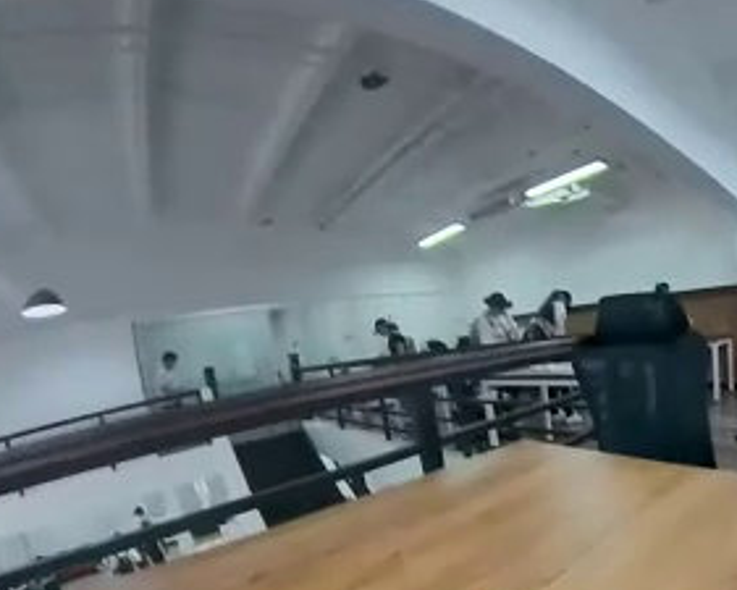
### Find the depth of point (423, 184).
Roughly 581.4cm from the viewpoint.

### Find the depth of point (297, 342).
Roughly 588.0cm from the viewpoint.

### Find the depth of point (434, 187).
Roughly 588.1cm from the viewpoint.

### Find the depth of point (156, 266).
Roughly 581.0cm from the viewpoint.

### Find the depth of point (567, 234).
Roughly 548.9cm from the viewpoint.

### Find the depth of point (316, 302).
Roughly 599.1cm from the viewpoint.

